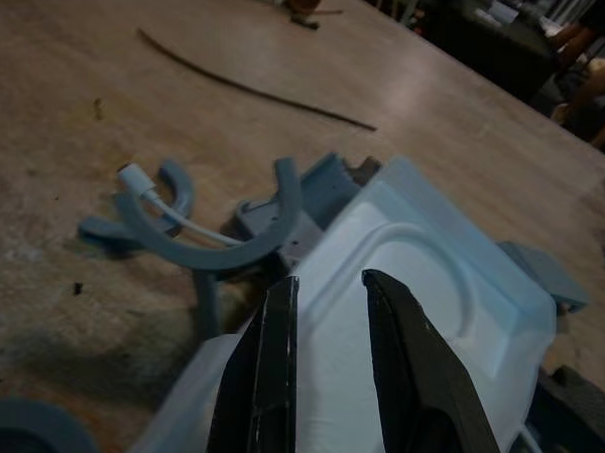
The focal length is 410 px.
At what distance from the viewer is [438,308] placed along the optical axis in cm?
17.8

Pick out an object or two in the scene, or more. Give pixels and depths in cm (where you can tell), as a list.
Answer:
- white cable [180, 217]
- tray [421, 273]: 18.1 cm

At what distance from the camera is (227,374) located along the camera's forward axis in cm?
7.6

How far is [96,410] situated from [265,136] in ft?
0.650

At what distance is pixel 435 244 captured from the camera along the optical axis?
18.7 cm

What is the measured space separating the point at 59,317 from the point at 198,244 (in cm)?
6.6

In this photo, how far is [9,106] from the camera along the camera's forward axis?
8.73 inches

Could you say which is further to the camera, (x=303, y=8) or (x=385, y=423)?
(x=303, y=8)

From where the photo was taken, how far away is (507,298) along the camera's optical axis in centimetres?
19.6

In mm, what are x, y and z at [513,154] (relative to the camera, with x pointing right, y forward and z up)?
(215, 414, 74)

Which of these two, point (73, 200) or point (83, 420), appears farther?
point (73, 200)

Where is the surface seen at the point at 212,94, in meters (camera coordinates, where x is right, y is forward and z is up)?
(-0.066, 0.299, 0.098)

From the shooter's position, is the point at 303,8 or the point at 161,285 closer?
the point at 161,285

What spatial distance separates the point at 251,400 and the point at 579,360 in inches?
9.66

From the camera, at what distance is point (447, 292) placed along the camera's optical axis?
184 millimetres

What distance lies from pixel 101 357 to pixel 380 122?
0.290 metres

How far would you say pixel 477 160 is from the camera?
0.375m

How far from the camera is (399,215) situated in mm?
185
